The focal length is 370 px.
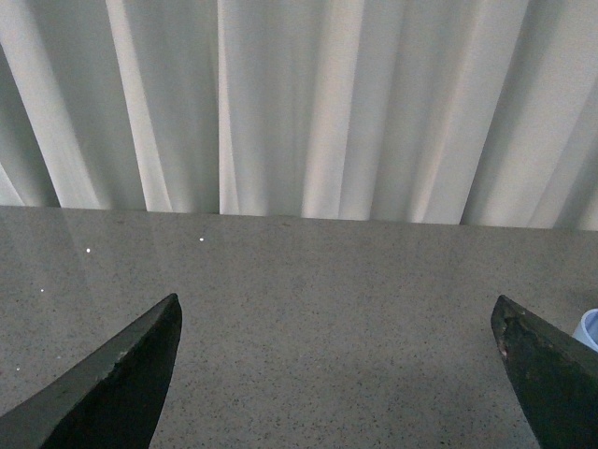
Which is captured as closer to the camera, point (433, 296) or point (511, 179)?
point (433, 296)

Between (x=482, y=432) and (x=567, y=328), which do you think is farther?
(x=567, y=328)

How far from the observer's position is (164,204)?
67.5 cm

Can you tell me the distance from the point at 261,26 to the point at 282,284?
35.8 cm

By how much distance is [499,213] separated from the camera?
2.201 feet

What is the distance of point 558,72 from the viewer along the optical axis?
52.1 cm

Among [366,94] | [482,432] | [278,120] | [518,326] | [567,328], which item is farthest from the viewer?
[278,120]

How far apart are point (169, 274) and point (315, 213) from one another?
28.1 cm

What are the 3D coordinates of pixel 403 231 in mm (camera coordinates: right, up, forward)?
(184, -3, 658)

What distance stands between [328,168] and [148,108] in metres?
0.294

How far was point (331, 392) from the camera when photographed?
14.97 inches

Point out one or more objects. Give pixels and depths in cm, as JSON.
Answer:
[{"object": "pale curtain", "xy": [308, 104], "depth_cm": 59.2}]

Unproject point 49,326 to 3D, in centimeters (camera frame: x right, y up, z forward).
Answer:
(-29.8, -11.6, 44.1)

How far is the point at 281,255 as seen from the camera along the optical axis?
58.5 centimetres

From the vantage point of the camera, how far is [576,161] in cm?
61.2

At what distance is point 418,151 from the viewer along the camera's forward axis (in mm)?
631

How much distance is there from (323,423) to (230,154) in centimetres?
42.1

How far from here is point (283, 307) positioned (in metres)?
0.485
